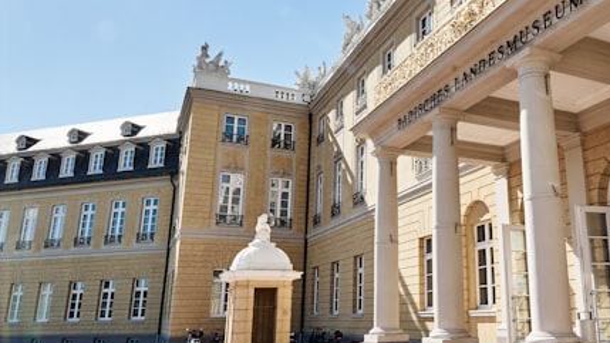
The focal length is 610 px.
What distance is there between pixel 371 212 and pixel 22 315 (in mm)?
20095

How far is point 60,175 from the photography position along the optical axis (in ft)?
116

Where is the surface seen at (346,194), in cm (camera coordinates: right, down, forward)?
(166, 81, 2312)

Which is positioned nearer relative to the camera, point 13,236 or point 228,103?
point 228,103

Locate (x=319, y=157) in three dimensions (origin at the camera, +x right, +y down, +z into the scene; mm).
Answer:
(798, -665, 27465)

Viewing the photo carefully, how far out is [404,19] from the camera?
19.3m

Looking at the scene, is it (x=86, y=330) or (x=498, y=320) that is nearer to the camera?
(x=498, y=320)

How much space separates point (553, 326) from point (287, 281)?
24.0ft

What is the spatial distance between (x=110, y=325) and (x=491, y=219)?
69.6 feet

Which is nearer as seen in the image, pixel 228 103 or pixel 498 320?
pixel 498 320

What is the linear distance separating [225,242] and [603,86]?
64.3 ft

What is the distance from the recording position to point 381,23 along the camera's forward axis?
20554 mm

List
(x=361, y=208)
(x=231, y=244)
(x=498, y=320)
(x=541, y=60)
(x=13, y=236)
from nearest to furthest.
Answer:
(x=541, y=60)
(x=498, y=320)
(x=361, y=208)
(x=231, y=244)
(x=13, y=236)

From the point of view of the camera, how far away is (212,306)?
26116mm

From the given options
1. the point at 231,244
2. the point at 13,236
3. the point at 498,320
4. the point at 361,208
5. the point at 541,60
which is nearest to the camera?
the point at 541,60

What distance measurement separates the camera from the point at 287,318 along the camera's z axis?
14.3 m

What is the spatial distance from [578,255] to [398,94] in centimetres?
441

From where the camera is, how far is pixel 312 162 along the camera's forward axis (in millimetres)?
28330

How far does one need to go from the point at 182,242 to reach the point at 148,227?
5.58 m

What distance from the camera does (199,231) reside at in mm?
26481

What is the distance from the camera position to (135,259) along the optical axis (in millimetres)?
30710

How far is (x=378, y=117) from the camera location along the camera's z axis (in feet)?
41.0

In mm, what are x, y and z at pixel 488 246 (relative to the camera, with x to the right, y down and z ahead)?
(4262, 1773, 13844)
